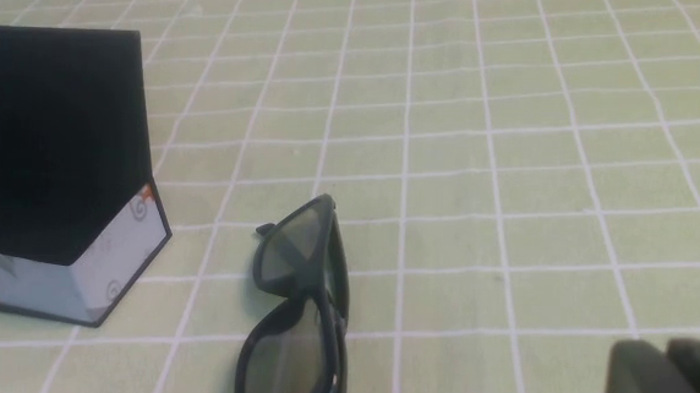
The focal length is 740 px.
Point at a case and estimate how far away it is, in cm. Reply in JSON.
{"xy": [72, 162], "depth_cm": 36.3}
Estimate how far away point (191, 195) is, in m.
0.411
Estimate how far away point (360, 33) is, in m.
0.551
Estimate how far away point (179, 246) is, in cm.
37.9
